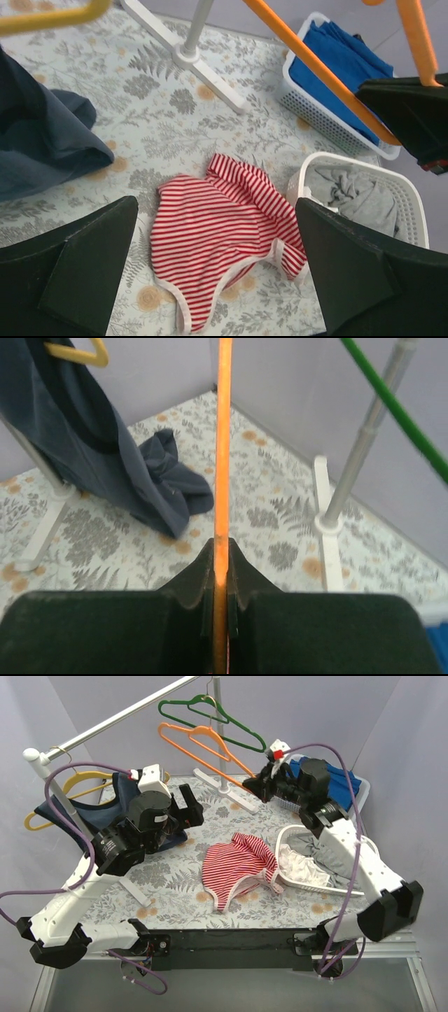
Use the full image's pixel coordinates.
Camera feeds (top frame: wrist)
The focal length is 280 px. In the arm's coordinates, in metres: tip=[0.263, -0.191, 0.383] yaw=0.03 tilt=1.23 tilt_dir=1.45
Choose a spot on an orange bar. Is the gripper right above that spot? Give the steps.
Orange bar: pixel (322, 70)
Going straight down, the gripper lands at: (130, 243)
Gap right in the image ≈ 0.108 m
Gap up in the image ≈ 0.133 m
Image right, in the arm's axes = (cos(yaw), sin(yaw)) = (cos(0.03), sin(0.03)) = (1.000, 0.030)
Image up, in the arm's axes = (-sin(yaw), cos(yaw)) = (-0.030, 1.000)
Move = gap right × image right + gap up × image up = 0.108 × (1.000, 0.030) + 0.133 × (-0.030, 1.000) = (0.104, 0.136) m
Target = tip + move = (0.263, -0.191) + (0.104, 0.136) = (0.367, -0.055) m
Distance to move = √(0.104² + 0.136²) = 0.171 m
Lined up (within 0.02 m)? 0.171 ≥ 0.02, so no
